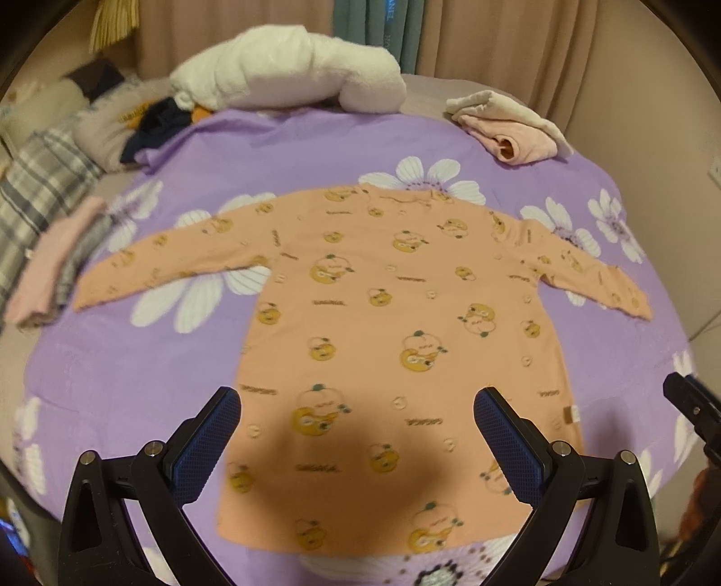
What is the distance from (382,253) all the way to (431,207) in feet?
0.400

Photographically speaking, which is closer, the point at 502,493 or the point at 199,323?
the point at 502,493

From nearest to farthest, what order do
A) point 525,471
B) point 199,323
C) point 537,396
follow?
point 525,471 < point 537,396 < point 199,323

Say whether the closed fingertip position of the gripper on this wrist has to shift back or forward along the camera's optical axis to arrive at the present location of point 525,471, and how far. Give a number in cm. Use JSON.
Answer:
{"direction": "back", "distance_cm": 6.7}

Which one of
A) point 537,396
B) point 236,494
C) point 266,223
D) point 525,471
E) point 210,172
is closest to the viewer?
point 525,471

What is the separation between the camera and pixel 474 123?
455 millimetres

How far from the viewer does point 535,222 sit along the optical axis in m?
0.361

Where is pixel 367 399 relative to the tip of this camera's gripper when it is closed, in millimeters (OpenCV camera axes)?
(7, 42, 102)

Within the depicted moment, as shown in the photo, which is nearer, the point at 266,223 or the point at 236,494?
the point at 236,494

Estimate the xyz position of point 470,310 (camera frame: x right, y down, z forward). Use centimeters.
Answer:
(11.9, 0.1, 28.2)

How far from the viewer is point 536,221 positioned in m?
0.362

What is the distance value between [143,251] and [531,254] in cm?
56.1

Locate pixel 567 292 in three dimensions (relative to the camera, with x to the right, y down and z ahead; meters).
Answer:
(0.283, -0.024, 0.304)

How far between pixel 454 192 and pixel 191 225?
409 millimetres

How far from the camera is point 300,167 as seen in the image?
0.416 meters

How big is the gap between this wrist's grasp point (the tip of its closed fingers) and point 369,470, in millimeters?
119

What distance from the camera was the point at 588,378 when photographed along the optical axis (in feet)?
0.796

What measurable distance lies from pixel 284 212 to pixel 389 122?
29.6 centimetres

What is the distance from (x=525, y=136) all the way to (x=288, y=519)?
66.8 cm

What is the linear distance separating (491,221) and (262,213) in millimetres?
328

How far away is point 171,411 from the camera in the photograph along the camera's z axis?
0.218 m

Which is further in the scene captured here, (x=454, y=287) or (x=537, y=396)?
(x=454, y=287)

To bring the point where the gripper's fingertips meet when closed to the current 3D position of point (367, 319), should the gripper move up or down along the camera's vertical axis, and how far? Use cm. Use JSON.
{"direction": "up", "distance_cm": 2.6}

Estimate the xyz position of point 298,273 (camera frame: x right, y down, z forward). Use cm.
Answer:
(-6.6, -4.0, 29.6)

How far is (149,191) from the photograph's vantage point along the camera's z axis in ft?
1.218

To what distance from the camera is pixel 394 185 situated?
0.399m

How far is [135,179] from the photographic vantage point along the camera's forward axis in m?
0.430
